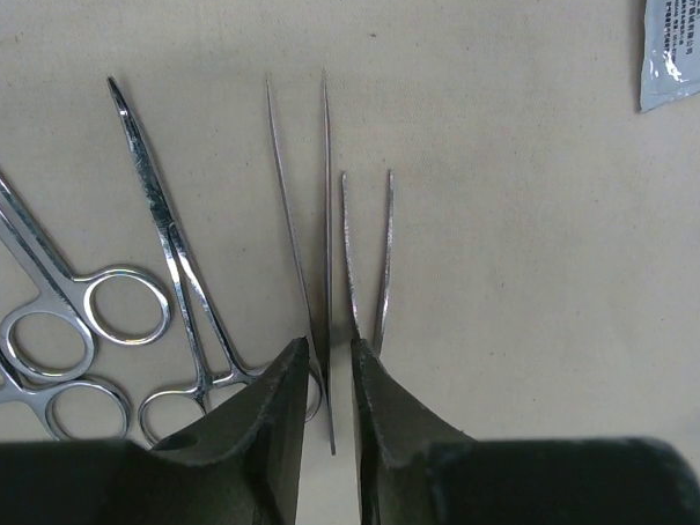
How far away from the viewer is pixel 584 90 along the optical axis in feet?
0.459

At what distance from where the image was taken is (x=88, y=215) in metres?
0.131

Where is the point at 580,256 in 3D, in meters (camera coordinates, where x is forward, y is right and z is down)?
(0.161, 0.083, -0.002)

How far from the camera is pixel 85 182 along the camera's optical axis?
0.128 meters

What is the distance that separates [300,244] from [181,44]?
0.211ft

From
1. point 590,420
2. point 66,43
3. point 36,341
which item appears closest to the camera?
point 66,43

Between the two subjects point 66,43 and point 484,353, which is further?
point 484,353

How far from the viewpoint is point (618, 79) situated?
0.140m

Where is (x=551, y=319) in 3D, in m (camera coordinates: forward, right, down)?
(0.168, 0.076, 0.022)

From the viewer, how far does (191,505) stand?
43mm

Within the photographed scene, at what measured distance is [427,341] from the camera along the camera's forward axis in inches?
6.43

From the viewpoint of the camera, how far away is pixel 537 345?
17.1 cm

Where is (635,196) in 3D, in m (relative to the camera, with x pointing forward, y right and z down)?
(0.156, 0.100, -0.023)

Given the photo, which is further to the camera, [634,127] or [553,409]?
[553,409]

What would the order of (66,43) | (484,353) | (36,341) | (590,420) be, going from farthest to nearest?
(590,420) > (484,353) > (36,341) > (66,43)

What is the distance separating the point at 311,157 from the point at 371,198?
2.3 cm

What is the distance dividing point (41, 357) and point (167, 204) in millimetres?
67

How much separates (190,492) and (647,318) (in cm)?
18.8

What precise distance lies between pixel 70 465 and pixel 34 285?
0.420 feet

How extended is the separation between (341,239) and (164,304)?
0.060 m

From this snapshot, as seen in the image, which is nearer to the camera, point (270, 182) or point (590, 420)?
point (270, 182)

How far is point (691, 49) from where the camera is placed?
13.8cm

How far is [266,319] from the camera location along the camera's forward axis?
0.151 metres
